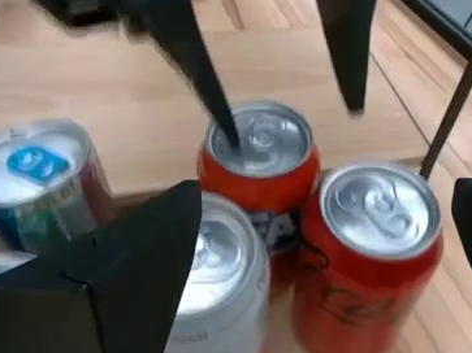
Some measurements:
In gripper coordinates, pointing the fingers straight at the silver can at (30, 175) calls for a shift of 11.4 cm left and 2.3 cm down.
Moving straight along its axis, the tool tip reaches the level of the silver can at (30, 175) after 5.2 cm.
